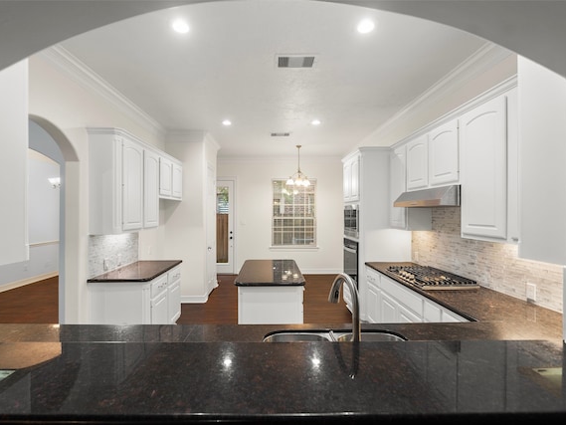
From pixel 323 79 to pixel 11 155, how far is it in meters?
2.73

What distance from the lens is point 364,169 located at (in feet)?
13.2

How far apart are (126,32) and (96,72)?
0.91 metres

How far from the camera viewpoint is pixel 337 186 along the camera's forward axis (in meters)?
7.48

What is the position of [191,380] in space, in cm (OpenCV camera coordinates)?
(-24, 44, 75)

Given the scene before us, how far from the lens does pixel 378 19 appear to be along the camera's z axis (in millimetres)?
2135

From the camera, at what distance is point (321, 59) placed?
266 cm

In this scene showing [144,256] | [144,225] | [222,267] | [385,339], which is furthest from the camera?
[222,267]

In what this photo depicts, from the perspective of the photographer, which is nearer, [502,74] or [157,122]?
[502,74]

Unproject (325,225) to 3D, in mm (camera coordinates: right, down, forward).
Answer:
(1062, 327, 7493)

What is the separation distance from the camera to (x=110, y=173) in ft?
9.66

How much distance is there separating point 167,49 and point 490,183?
109 inches

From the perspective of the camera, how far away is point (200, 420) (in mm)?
617

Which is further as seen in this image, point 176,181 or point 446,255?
point 176,181

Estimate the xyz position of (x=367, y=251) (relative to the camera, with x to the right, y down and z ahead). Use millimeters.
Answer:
(1127, 522, 4018)

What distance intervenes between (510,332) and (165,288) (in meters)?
3.33

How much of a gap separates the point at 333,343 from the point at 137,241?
379cm

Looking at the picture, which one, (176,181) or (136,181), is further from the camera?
(176,181)

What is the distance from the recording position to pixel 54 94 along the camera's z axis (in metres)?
2.47

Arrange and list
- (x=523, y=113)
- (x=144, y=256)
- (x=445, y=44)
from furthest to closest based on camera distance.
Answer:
(x=144, y=256), (x=445, y=44), (x=523, y=113)

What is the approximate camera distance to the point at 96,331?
5.03ft

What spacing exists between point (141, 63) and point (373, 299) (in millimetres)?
3660

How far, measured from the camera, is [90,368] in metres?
0.81
